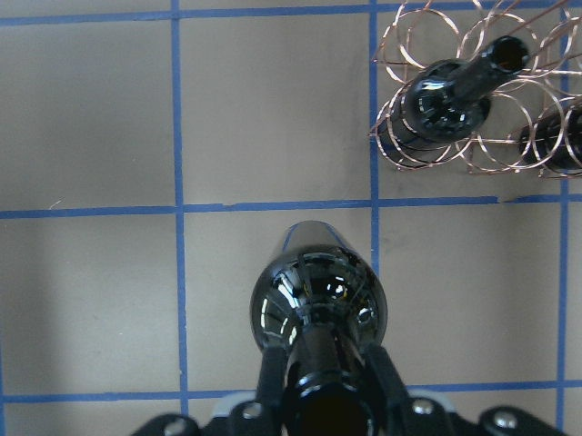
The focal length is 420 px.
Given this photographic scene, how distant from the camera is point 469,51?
0.517 m

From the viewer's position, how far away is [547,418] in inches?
21.26

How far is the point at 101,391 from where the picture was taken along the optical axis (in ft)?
1.769

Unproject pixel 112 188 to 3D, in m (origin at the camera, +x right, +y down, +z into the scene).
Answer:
(-0.231, -0.034, 0.527)

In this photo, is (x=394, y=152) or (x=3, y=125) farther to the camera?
(x=3, y=125)

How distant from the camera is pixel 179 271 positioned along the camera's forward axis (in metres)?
0.532

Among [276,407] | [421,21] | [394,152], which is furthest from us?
[421,21]

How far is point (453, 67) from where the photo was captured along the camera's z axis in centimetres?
34.1

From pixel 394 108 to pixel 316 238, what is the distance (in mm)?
214

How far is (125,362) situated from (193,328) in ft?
0.321

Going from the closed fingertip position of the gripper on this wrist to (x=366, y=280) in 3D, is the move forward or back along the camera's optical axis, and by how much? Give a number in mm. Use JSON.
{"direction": "forward", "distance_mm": 55}

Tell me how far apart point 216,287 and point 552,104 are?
470mm

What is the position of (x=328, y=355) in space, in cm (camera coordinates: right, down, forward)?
(1.1, 4.7, 14.2)

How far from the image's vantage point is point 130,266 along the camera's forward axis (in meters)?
0.532

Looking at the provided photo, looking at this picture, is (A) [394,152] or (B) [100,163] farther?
(B) [100,163]

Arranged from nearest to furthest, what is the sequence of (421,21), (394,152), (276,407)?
(276,407) < (394,152) < (421,21)

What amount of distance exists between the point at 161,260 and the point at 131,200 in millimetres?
84

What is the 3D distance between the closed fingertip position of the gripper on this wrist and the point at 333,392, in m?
0.039

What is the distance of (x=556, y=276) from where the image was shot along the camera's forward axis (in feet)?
1.745

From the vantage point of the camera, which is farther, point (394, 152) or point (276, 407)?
point (394, 152)

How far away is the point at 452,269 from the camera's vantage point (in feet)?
1.744

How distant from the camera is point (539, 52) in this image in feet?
1.670

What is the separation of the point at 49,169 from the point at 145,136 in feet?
0.419

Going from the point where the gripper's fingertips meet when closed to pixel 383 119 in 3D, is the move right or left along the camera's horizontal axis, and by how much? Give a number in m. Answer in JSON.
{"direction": "right", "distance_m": 0.084}

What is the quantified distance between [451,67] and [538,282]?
13.14 inches

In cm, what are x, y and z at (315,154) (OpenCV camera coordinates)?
(2.3, -7.6, 52.5)

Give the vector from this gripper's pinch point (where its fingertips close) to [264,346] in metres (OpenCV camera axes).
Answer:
(-0.027, 0.006, 0.051)
